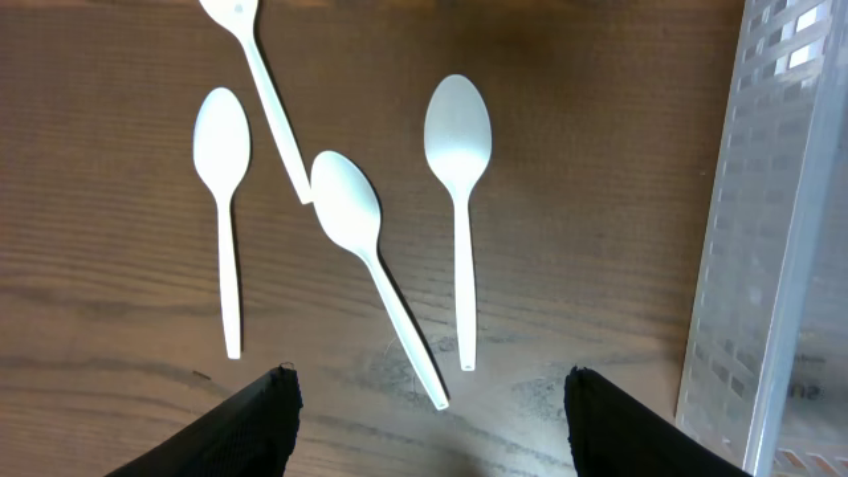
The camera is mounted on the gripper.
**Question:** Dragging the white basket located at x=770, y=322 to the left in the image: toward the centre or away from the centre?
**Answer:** toward the centre

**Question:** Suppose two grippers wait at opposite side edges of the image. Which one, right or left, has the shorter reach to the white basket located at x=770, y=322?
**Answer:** right

